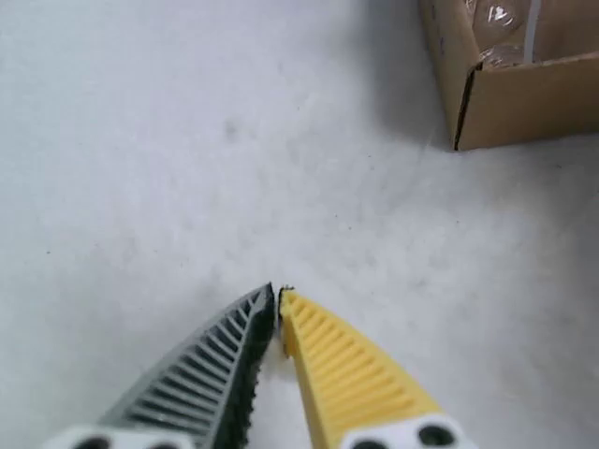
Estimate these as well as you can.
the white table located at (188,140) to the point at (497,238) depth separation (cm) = 5.4
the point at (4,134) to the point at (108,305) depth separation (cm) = 6.3
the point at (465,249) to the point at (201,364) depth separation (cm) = 7.2
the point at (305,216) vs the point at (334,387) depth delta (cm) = 9.7
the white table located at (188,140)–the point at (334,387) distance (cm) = 16.6
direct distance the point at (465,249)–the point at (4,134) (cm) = 26.5
